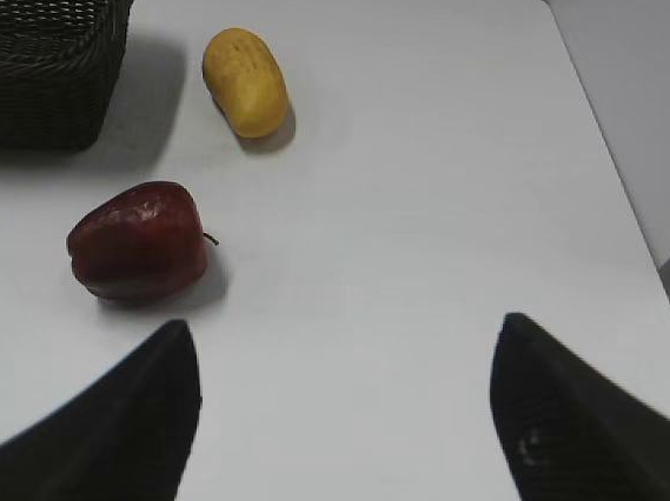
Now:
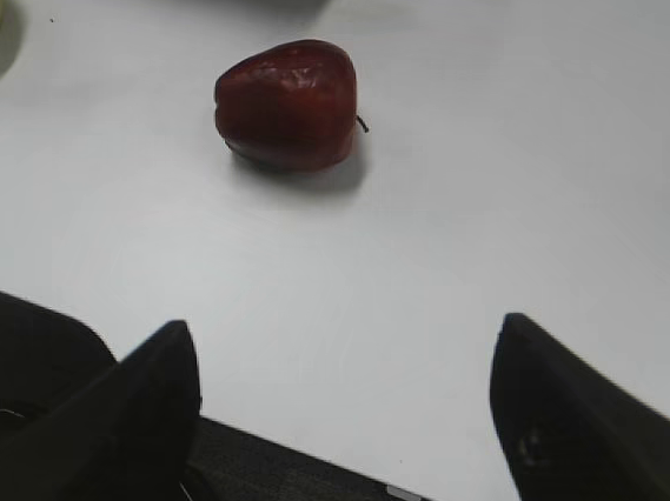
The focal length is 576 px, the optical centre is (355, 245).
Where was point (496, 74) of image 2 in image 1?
[319, 179]
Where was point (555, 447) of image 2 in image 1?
on the gripper
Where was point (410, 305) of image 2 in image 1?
[296, 385]
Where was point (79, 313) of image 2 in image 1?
out of view
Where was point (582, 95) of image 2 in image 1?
[393, 179]
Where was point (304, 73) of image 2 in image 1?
[144, 207]
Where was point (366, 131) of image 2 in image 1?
[217, 244]
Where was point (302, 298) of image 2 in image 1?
hidden
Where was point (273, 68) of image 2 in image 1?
[116, 211]
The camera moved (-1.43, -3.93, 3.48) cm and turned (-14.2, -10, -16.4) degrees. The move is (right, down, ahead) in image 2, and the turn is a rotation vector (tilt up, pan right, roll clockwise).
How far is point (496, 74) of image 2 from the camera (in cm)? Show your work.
In image 1: (319, 179)
Lens distortion: small
Without the rotation = (319, 179) rotated by (14.2, 10, 16.4) degrees = (463, 34)
Disparity in y = 34 - 74 = -40 px
Pixels from centre = 34 - 245 = -211 px
Depth = (focal length × move down - pixels from centre × move ahead) / disparity = (576 × (-3.93) - (-211) × 3.48) / (-40) = (-2263.68 - (-734.28)) / (-40) = -1529.4 / (-40) = 38.2 cm
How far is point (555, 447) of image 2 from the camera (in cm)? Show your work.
In image 1: it moves with the camera, so can't triangulate
Depth ≈ 9.1 cm
